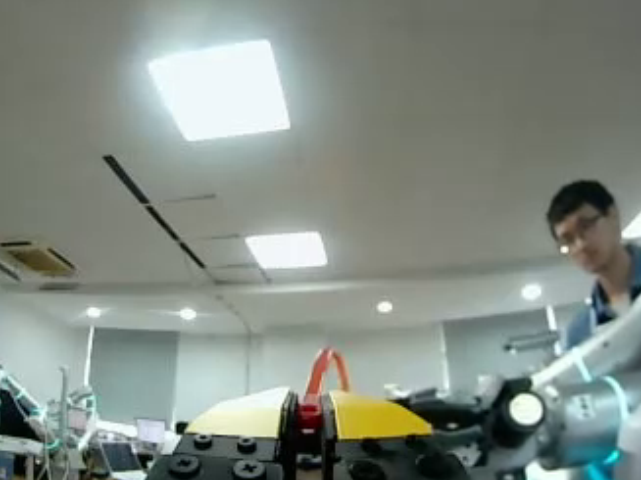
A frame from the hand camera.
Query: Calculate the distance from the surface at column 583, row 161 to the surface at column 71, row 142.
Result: 11.1 ft.
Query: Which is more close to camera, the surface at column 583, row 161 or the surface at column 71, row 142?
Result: The surface at column 71, row 142.
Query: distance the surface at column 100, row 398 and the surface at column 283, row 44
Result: 19.7 ft.
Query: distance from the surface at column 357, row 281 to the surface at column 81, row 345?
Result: 15.6 ft.
